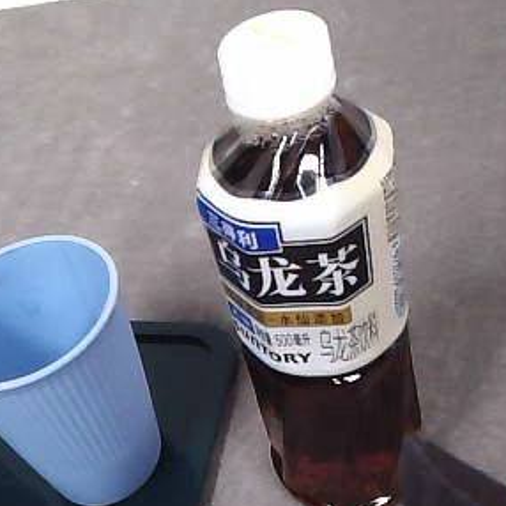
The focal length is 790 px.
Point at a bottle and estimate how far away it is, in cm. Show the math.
Location: (296, 186)
Edge pixels: (220, 273), (399, 256)
Apparent span = √((399 - 220)² + (273 - 256)²) = 180 px
True span ≈ 5.5 cm
Distance = focal length × true span / apparent span = 790 × 5.5 / 180 = 24.1 cm
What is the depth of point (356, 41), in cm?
58.5
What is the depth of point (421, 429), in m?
0.353
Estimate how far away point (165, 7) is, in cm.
70.4
